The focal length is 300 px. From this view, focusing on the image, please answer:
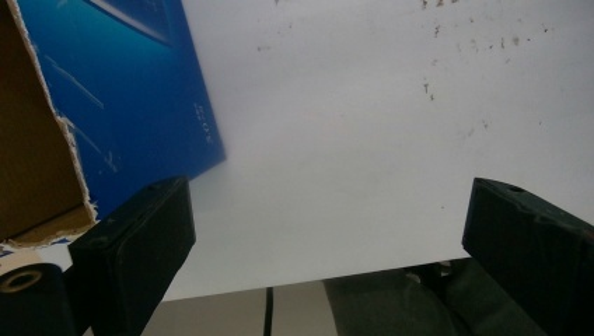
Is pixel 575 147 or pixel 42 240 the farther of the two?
pixel 575 147

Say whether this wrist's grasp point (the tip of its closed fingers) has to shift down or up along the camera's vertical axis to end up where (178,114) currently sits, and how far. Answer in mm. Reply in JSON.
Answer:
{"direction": "up", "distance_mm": 43}

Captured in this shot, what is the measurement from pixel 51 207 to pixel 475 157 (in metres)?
0.329

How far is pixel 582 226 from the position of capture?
0.061 metres

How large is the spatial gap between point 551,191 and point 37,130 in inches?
16.00

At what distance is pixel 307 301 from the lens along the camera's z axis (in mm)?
1013

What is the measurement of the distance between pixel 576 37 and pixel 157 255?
0.327 metres

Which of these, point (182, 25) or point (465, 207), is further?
point (465, 207)

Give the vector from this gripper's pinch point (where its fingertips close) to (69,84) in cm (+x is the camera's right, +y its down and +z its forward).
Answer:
(-9.9, -3.9, 0.4)

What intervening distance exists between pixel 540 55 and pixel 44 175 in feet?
1.243

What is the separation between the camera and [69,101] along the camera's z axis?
115 mm

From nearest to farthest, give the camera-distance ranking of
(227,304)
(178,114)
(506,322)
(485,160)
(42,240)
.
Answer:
(42,240) → (178,114) → (485,160) → (506,322) → (227,304)

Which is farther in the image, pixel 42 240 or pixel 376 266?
pixel 376 266

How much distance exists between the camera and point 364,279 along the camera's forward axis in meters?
0.443

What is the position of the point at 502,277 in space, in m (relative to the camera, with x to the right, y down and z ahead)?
(0.054, 0.029, 0.079)

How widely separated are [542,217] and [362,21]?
0.726 feet

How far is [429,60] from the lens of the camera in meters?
0.249

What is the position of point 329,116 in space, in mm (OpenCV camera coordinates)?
(30, -44, 264)

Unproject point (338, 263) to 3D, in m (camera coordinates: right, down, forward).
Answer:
(0.041, 0.093, 0.293)

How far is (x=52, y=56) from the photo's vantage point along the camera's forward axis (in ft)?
0.366

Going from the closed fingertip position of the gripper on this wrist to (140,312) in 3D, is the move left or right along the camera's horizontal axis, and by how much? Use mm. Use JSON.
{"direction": "left", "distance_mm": 47}

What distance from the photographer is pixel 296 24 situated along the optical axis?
24.9 centimetres

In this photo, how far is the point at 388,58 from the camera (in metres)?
0.250

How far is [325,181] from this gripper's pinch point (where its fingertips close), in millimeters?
165

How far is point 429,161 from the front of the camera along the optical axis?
267 mm

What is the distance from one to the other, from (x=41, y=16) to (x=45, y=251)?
288mm

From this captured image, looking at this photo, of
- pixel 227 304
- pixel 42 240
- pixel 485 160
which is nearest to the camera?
pixel 42 240
